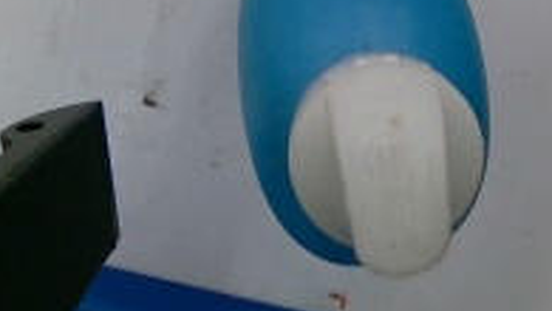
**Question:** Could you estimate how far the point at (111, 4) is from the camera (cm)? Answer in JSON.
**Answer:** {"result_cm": 28}

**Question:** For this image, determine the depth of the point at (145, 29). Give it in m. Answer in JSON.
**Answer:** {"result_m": 0.29}

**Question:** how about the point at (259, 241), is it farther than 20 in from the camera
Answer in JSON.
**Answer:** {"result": false}

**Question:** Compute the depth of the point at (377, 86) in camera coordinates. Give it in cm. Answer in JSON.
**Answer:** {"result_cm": 10}

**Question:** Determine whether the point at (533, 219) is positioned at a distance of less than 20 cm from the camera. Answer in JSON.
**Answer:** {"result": false}

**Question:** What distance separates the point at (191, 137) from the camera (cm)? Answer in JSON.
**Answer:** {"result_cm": 30}

